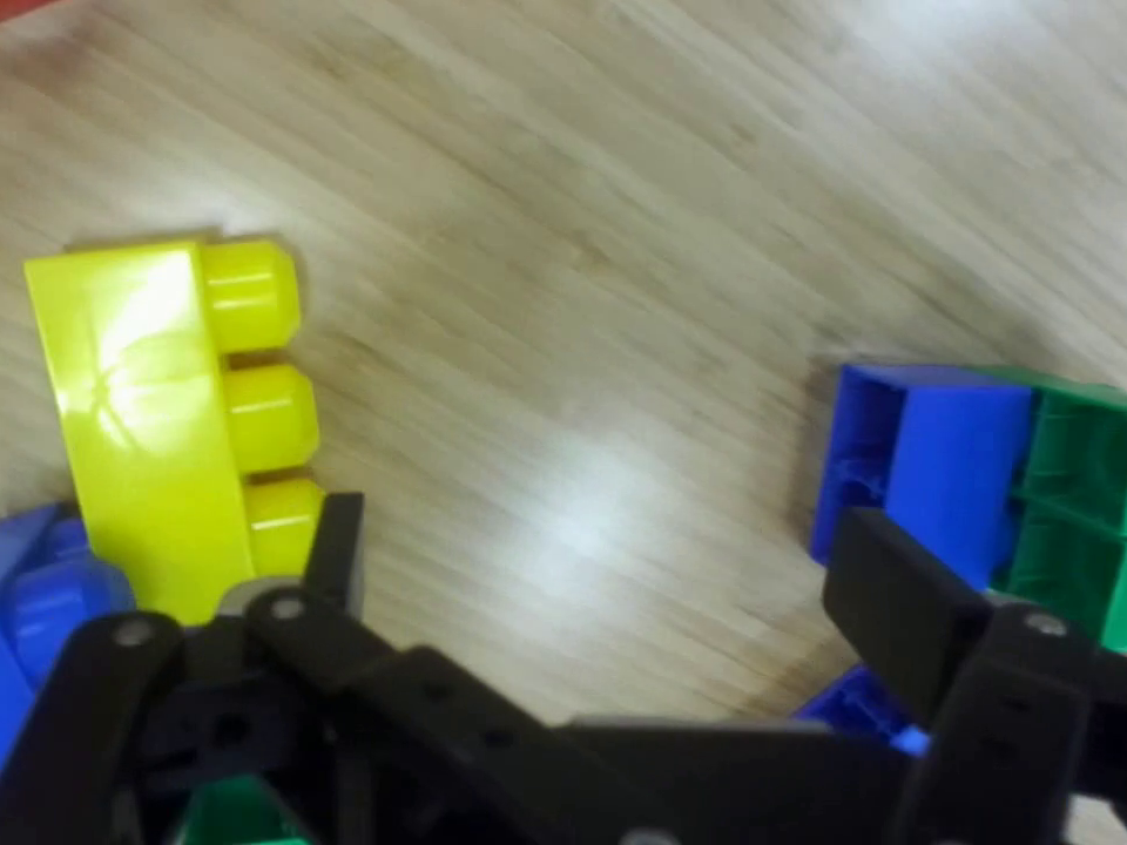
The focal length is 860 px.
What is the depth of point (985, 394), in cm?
23.3
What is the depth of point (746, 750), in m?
0.093
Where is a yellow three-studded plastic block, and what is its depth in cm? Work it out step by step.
Location: (166, 430)
Endpoints: (66, 452), (313, 394)
Size in the image = √((313 - 66)² + (452 - 394)²) = 254 px
Real size ≈ 5.7 cm
Distance = focal length · real size / size in the image = 860 · 5.7 / 254 = 19.3 cm
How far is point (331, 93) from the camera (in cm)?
21.1
